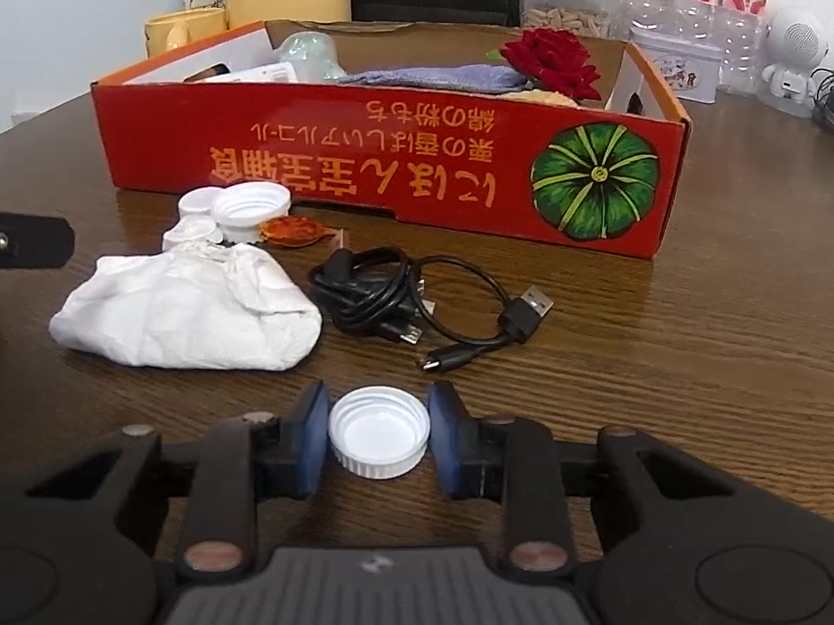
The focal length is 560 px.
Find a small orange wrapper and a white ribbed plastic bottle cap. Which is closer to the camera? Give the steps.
Small orange wrapper: at (291, 230), depth ~ 25.8 cm
White ribbed plastic bottle cap: at (379, 430), depth ~ 12.8 cm
Comparison: 12.8 < 25.8
Closer to the camera: white ribbed plastic bottle cap
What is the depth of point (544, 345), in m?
0.203
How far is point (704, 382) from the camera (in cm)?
17.9
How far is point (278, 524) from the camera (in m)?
0.144
